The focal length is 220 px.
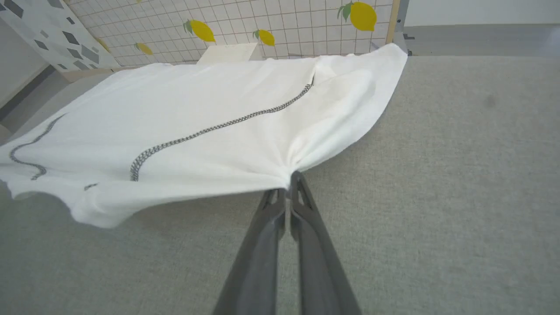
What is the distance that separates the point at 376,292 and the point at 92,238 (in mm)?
252

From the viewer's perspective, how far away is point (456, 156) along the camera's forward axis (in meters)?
0.18

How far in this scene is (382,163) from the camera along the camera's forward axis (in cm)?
18.5

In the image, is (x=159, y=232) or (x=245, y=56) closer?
(x=159, y=232)

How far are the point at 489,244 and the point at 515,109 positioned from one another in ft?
0.48

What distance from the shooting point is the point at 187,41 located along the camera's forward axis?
2.938 feet

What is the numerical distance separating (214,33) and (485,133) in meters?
0.92

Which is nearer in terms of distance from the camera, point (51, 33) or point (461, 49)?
point (461, 49)

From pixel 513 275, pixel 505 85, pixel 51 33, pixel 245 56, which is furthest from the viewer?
pixel 51 33

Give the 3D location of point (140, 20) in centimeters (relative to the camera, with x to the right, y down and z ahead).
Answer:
(-57.3, -56.1, 85.3)

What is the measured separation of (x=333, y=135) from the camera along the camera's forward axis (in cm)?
16.0

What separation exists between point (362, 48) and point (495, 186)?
72.7cm

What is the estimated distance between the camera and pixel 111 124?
245 mm

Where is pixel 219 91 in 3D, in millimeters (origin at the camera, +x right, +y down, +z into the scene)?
(-75, -81, 266)

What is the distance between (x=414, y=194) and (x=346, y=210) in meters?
0.05

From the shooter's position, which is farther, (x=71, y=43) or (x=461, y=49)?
(x=71, y=43)

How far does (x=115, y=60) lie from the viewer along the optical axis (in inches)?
42.32

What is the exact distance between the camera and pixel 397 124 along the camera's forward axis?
20.7 centimetres

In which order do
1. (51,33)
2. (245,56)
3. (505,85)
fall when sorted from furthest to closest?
(51,33)
(245,56)
(505,85)

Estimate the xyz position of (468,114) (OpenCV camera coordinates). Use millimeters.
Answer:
(180, -40, 201)

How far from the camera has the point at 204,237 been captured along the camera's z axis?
178 millimetres

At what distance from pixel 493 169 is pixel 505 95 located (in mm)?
105

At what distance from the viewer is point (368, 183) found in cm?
17.7
